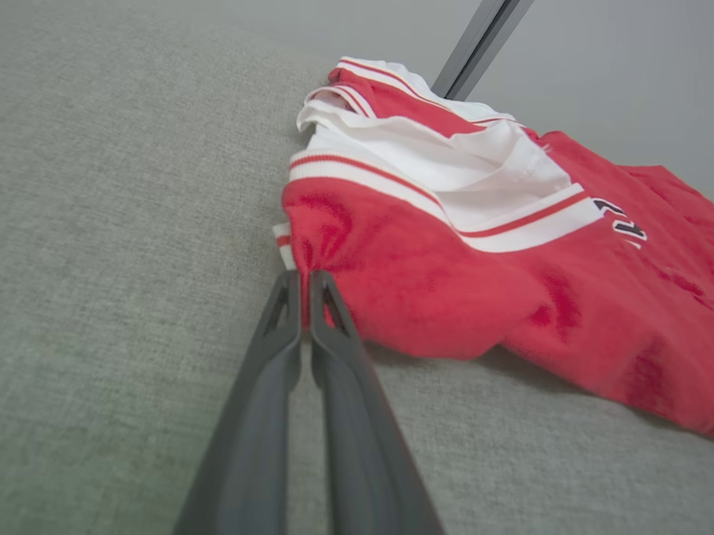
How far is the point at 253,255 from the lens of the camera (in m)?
0.14

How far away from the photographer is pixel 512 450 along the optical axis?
13.1 cm

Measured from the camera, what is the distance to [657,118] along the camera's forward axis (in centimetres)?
66.2

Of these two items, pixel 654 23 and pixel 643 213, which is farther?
pixel 654 23

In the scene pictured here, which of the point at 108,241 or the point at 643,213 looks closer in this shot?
the point at 108,241

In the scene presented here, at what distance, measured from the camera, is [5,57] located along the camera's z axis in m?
0.15

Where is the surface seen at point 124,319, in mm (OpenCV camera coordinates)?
(-70, 16, 104)

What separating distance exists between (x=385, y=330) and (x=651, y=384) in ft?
0.39

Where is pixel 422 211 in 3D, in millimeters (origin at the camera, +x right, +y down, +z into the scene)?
(23, -20, 132)

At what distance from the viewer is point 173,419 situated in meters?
0.10

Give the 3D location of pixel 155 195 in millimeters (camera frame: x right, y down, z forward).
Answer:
(-79, -28, 134)

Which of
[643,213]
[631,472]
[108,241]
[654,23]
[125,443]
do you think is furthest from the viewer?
[654,23]

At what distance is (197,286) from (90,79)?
0.13 m

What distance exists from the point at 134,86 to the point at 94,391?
0.16 m

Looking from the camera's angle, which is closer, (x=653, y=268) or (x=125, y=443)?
(x=125, y=443)

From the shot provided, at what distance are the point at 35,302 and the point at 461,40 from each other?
0.65 metres

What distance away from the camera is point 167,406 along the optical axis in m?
0.10

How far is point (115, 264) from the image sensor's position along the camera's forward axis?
0.11 m

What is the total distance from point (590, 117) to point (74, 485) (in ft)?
2.69

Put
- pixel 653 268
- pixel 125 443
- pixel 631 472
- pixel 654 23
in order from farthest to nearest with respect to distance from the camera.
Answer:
pixel 654 23 → pixel 653 268 → pixel 631 472 → pixel 125 443

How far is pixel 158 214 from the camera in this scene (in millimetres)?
130

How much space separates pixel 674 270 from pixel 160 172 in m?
0.27

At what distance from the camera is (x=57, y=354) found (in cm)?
9.2
